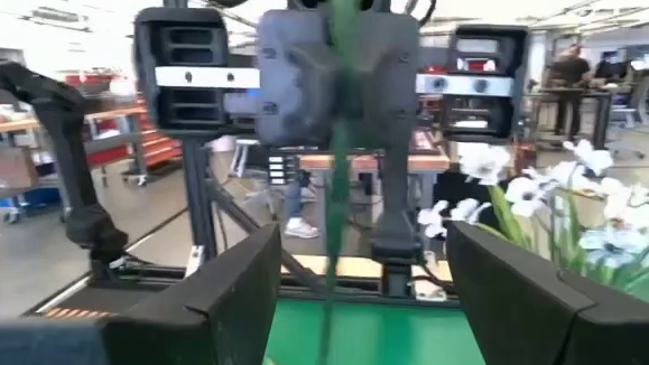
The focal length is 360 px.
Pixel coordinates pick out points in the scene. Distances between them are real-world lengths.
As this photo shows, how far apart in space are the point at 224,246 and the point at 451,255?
72.5 centimetres

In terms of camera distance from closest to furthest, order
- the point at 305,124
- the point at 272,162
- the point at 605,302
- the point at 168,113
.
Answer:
the point at 605,302 < the point at 305,124 < the point at 168,113 < the point at 272,162

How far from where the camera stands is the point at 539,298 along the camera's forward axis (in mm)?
67

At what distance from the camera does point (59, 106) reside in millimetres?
695

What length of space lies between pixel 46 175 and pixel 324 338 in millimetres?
3761

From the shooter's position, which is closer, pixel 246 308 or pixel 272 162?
pixel 246 308

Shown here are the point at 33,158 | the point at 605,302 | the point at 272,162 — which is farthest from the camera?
the point at 33,158

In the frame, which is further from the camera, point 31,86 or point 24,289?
point 24,289

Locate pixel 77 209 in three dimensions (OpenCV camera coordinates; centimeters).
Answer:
(-50.9, 5.7, 73.9)

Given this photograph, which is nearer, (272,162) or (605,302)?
(605,302)

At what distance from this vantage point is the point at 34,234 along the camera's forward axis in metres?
3.153

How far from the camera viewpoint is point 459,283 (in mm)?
96

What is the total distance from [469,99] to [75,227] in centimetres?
82.4

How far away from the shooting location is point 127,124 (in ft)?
12.502

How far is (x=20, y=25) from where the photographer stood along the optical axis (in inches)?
150.06

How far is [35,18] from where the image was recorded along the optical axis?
12.710 ft

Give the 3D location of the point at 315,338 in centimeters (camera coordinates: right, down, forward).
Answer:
(-1.5, 25.3, 58.7)

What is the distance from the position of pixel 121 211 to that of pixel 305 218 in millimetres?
1943

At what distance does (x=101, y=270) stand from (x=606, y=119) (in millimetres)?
5175

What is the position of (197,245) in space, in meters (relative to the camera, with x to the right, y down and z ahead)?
(-0.246, 0.123, 0.702)

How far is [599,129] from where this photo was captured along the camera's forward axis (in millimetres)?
4258

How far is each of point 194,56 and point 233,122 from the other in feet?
0.110

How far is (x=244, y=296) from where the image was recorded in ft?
0.236
